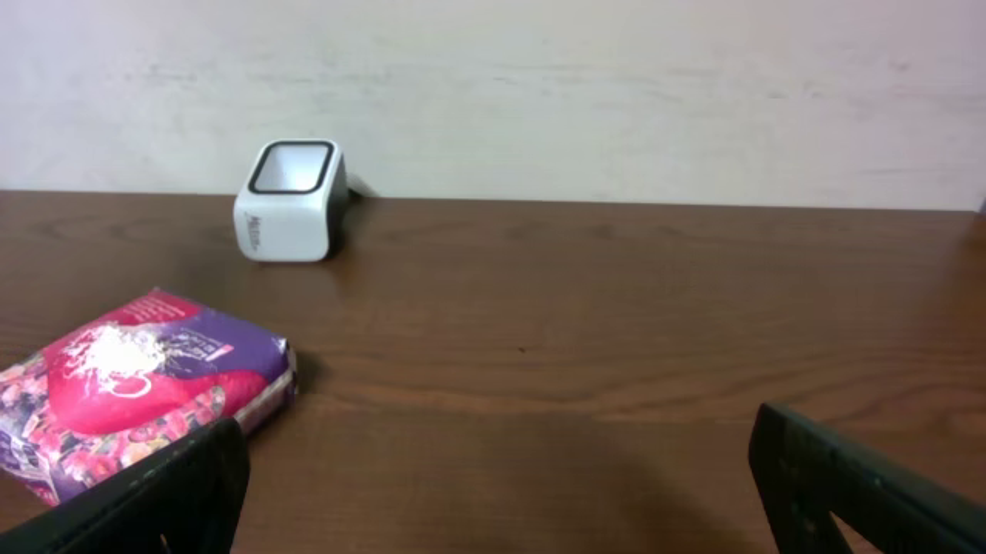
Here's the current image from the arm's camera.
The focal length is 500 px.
Which vertical edge of the frame is not the closest one to the small white box-shaped barcode scanner at pixel [288, 208], right or left? Answer: right
Scanning this image right to left, as in Arabic, would you reach the small white box-shaped barcode scanner at pixel [288, 208] after or before the centre? Answer: after
In a Cartesian frame with y pointing up over the image, would subtracting the y of the pink-purple package at pixel [165, 367] from the y of the small white box-shaped barcode scanner at pixel [288, 208] give a negative or positive number? Answer: positive
If the left and right halves of the photo were swapped, would the pink-purple package at pixel [165, 367] end up in the left half? Answer: no
If the pink-purple package at pixel [165, 367] and the small white box-shaped barcode scanner at pixel [288, 208] swapped places, would the pink-purple package at pixel [165, 367] look bigger to the camera afterward? Answer: no
If you index the photo as a matrix with rows counted from the top, does the pink-purple package at pixel [165, 367] sit in an earlier row than the small white box-shaped barcode scanner at pixel [288, 208]? Answer: no
